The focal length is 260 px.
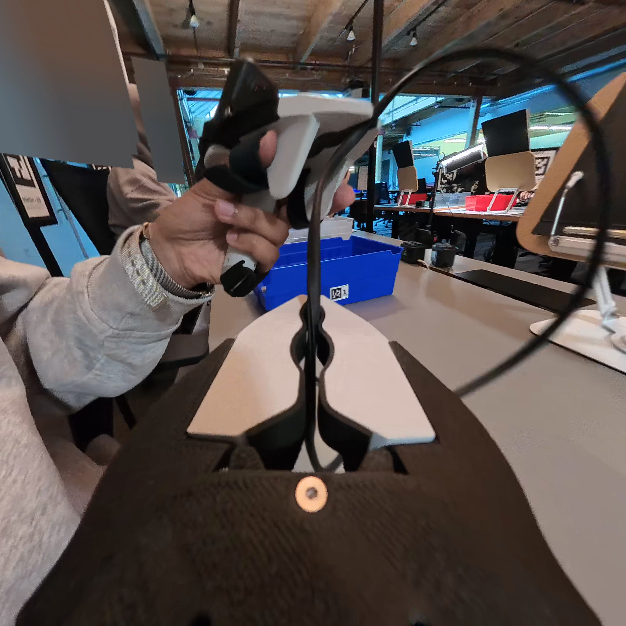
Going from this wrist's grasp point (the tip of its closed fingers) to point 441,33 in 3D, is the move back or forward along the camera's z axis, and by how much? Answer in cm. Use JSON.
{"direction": "forward", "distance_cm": 455.6}

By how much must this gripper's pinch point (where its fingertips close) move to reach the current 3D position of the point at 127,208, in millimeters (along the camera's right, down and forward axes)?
(-596, -328, 698)

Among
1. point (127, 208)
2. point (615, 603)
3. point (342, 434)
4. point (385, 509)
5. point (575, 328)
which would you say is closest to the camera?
point (385, 509)

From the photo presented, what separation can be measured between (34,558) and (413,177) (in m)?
3.067

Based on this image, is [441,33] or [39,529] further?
[441,33]

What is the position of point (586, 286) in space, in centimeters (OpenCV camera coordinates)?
(37.1, -3.6, 35.6)

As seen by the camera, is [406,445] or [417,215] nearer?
[406,445]

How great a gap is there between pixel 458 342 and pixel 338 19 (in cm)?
600.9

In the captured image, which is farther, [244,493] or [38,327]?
[38,327]

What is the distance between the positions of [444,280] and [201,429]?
0.682 metres

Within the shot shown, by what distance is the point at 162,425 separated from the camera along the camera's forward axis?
6.6 centimetres

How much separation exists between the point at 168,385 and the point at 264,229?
1533 mm

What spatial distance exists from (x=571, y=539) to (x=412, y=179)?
2.955m

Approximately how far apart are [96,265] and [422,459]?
0.292 m

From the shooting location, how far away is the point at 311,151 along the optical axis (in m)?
0.185

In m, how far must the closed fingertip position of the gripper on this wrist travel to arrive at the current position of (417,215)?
2.804

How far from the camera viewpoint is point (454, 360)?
0.353 metres

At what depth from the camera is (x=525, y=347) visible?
0.345m

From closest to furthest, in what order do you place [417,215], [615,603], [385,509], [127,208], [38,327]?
[385,509]
[615,603]
[38,327]
[127,208]
[417,215]

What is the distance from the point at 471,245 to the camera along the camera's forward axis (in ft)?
7.812

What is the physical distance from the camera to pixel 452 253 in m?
0.712

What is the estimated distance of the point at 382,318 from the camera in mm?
480

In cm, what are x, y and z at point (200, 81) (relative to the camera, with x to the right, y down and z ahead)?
(-211.5, -435.6, 494.6)

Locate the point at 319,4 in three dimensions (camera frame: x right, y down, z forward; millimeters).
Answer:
(93, -4507, 3840)

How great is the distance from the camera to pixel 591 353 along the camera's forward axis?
34.1cm

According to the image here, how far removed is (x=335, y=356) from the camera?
0.090 metres

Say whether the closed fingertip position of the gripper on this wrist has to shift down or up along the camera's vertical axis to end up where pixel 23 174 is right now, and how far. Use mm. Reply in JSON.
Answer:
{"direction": "up", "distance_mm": 326}
